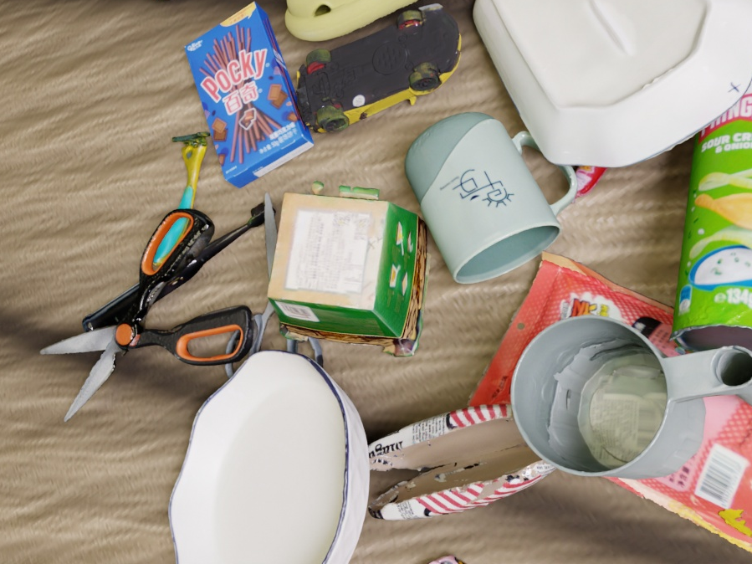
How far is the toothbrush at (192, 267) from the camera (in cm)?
70.1
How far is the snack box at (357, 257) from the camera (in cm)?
57.7
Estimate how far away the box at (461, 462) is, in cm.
52.2
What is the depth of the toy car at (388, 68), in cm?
64.8
